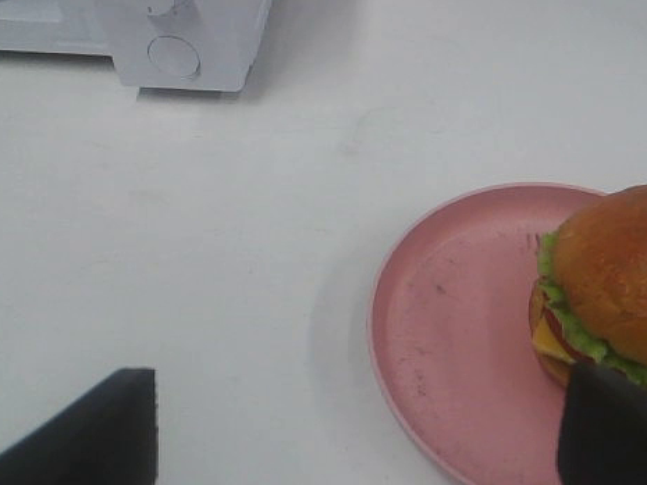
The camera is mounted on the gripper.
the spot at x=504, y=484 z-depth:
0.34 m
which farther the pink plate at x=457, y=348 vs the spot at x=212, y=6:
the spot at x=212, y=6
depth of the spot at x=579, y=243:
0.33 m
the pink plate at x=457, y=348–the spot at x=504, y=484 distance:
0.08 m
viewer distance to the spot at x=4, y=52:
0.59 m
viewer distance to the spot at x=276, y=363:
0.40 m
